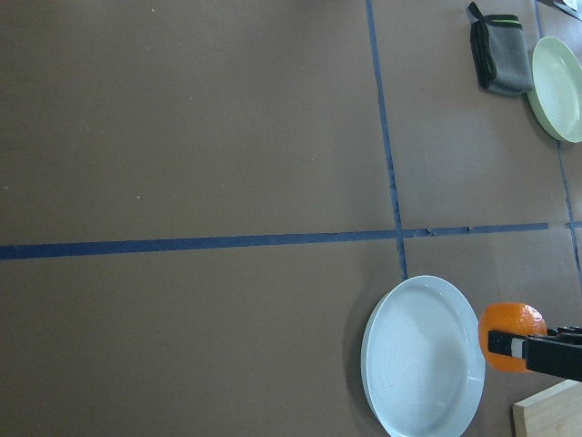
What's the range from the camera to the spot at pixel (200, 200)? The camera is 37.7 centimetres from the spot at pixel (200, 200).
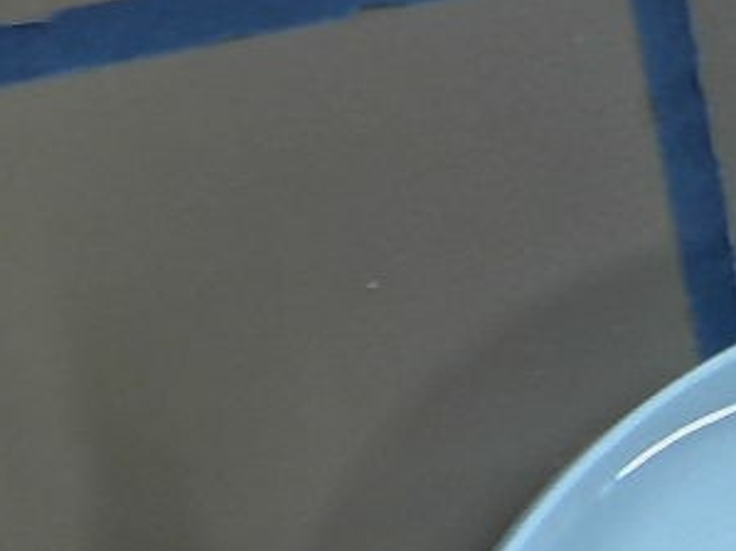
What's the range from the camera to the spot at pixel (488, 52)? The camera is 19.1 centimetres from the spot at pixel (488, 52).
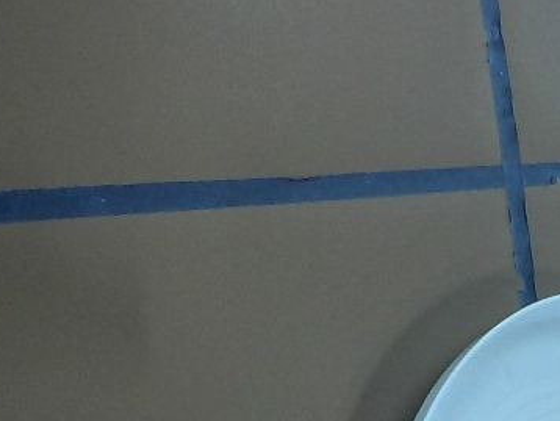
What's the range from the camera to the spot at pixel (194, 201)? The camera is 24.8 centimetres from the spot at pixel (194, 201).
